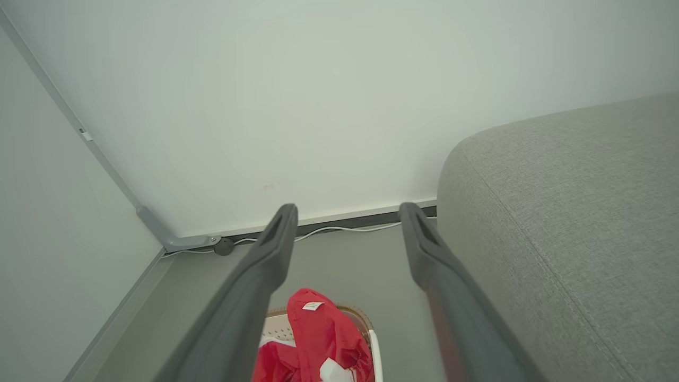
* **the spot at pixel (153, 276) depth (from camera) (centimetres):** 76.5
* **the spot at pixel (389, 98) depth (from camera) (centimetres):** 58.4
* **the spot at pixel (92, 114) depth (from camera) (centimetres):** 62.1
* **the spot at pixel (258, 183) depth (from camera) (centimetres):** 72.6
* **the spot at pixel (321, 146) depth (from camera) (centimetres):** 65.5
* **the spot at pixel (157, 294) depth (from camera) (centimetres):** 74.1
